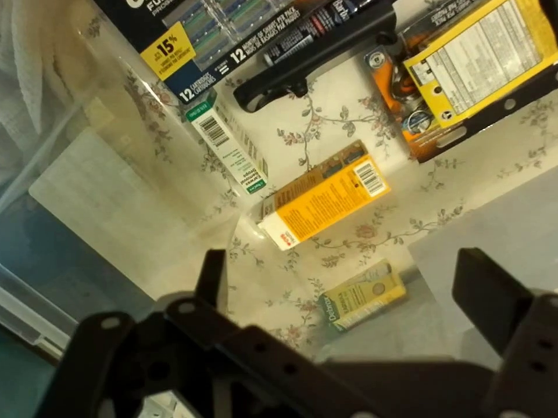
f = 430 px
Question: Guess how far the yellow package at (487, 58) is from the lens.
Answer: 39.6 centimetres

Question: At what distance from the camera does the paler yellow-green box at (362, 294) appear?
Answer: 54.0 centimetres

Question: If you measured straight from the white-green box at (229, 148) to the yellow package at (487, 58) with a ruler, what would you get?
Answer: 25.1 centimetres

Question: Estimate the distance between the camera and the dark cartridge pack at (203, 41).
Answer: 38.8 centimetres

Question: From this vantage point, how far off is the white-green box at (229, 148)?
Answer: 41.2 centimetres

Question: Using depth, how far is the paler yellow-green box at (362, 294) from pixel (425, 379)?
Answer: 46.1 centimetres

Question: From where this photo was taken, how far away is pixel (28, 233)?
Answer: 24.3 centimetres

